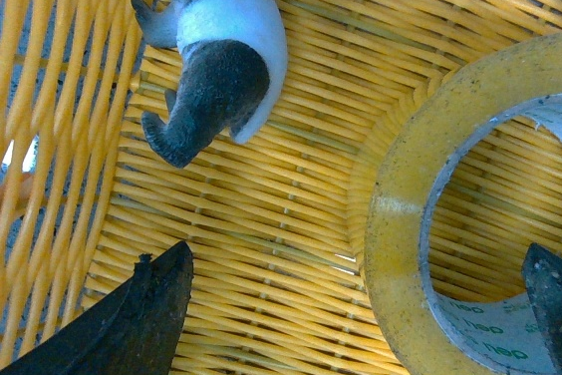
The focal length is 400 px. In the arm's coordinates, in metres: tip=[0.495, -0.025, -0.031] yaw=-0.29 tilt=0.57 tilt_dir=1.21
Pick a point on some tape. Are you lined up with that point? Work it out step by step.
Tape: at (394, 240)
Where the gripper would land: (357, 256)
Gap right in the picture ≈ 0.009 m
Gap up in the picture ≈ 0.004 m
Picture right, in the arm's axes = (cos(yaw), sin(yaw)) = (cos(-0.29), sin(-0.29)) = (0.958, -0.286)
Picture up, in the arm's axes = (-sin(yaw), cos(yaw)) = (0.286, 0.958)
Move = gap right × picture right + gap up × picture up = 0.009 × (0.958, -0.286) + 0.004 × (0.286, 0.958) = (0.010, 0.001) m
Goal = tip + move = (0.495, -0.025) + (0.010, 0.001) = (0.505, -0.024) m
Distance to move = √(0.010² + 0.001²) = 0.010 m
Lined up (within 0.02 m)? 0.010 < 0.02, so yes
